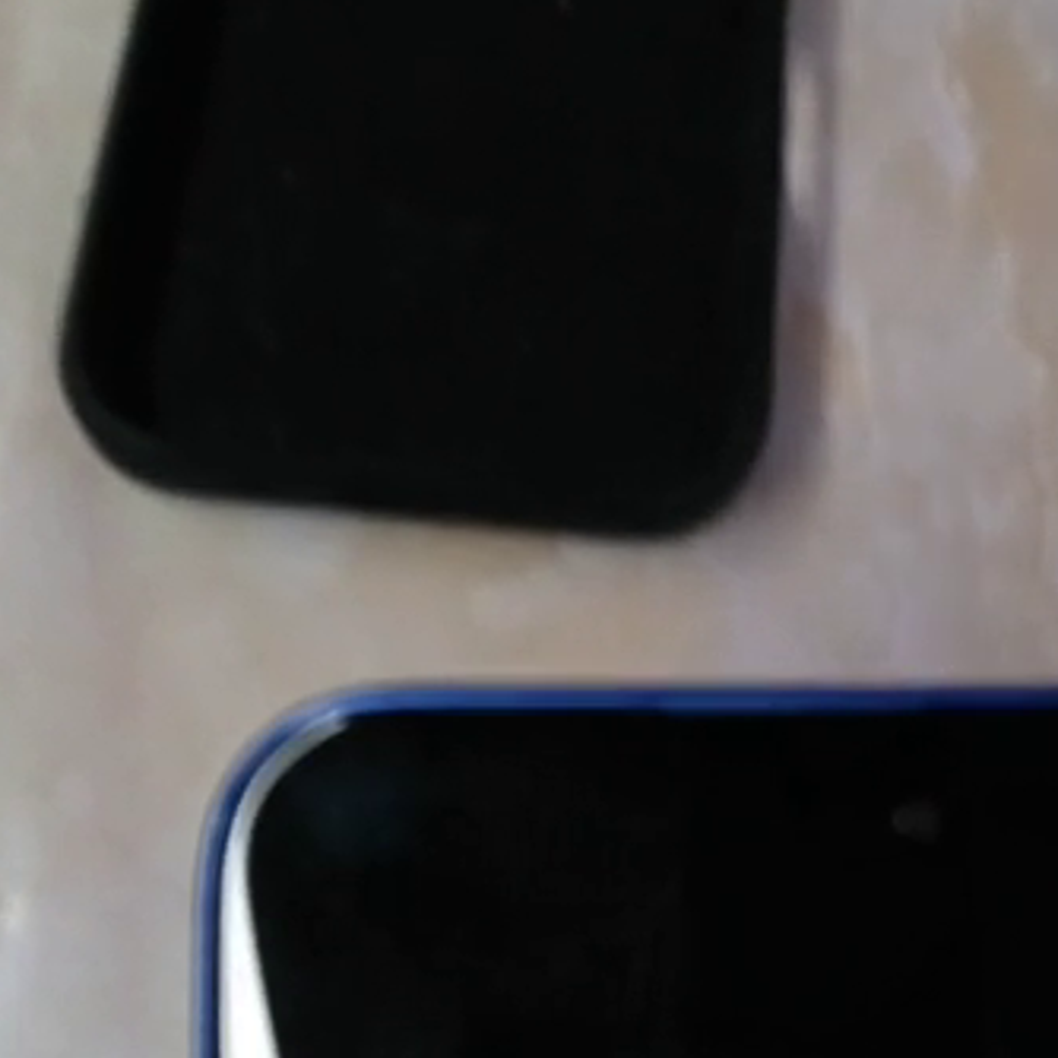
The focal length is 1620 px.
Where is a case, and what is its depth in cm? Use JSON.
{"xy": [429, 251], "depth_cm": 17.8}
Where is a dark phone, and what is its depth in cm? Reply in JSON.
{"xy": [764, 986], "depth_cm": 9.1}
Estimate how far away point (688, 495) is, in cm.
17.0
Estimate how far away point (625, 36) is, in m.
0.193
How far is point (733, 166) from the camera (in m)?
0.189
